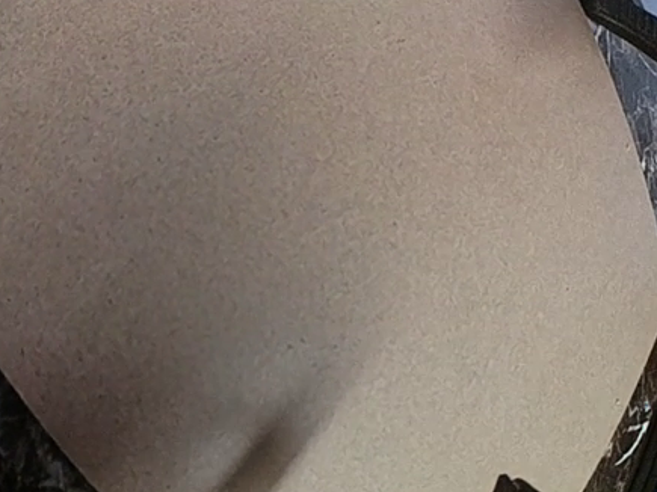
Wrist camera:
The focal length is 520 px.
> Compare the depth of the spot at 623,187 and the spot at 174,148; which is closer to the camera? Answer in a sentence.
The spot at 174,148 is in front.
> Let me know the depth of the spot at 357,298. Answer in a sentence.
It's roughly 135 millimetres from the lens.
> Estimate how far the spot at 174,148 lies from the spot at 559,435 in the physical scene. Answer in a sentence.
They're about 193 millimetres apart.
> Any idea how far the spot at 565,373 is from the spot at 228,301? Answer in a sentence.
It's about 159 millimetres.
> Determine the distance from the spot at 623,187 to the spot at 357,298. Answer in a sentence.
They're about 195 millimetres apart.
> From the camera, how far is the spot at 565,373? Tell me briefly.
About 202 millimetres.
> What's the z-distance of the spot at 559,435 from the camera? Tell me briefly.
Roughly 200 millimetres.
